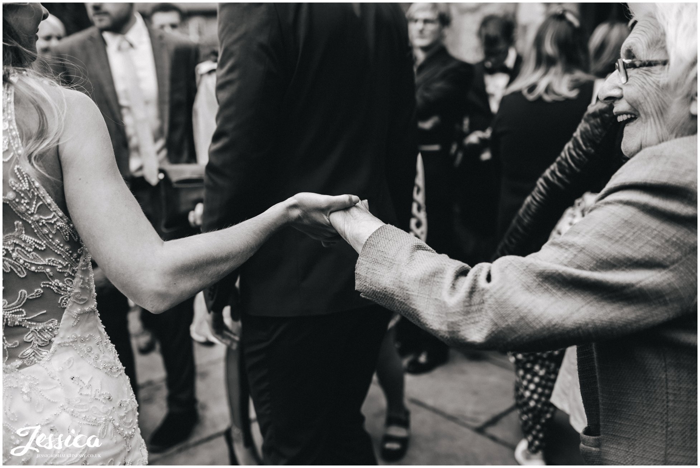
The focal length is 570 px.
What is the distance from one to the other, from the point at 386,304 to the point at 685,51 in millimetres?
731

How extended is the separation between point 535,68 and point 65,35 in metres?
4.76

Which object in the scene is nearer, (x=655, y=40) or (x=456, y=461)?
(x=655, y=40)

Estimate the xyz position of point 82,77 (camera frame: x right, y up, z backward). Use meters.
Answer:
(-0.61, 0.36, -1.30)

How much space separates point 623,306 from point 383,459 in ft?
6.88

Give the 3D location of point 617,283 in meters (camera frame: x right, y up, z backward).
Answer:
(0.47, -0.09, -1.00)

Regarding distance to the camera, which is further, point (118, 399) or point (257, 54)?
point (257, 54)

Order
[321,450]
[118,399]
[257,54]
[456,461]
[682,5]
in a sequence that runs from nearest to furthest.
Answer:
[682,5] → [118,399] → [257,54] → [321,450] → [456,461]

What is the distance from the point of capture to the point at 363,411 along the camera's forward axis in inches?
130

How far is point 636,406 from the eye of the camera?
113cm

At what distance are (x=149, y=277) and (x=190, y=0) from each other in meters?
3.21

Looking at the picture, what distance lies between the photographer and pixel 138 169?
9.98ft

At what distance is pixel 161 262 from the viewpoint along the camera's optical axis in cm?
120

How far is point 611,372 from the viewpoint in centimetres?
116

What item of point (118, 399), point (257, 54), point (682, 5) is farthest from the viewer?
point (257, 54)

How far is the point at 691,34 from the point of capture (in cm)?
102

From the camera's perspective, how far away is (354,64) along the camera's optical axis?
1.77 meters

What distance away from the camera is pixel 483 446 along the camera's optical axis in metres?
2.93

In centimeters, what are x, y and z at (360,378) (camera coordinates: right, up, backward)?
(4, -52, -203)

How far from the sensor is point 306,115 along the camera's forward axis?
172 centimetres

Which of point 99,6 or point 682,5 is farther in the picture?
point 99,6

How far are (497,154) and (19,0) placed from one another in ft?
8.39

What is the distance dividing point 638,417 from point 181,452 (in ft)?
7.95
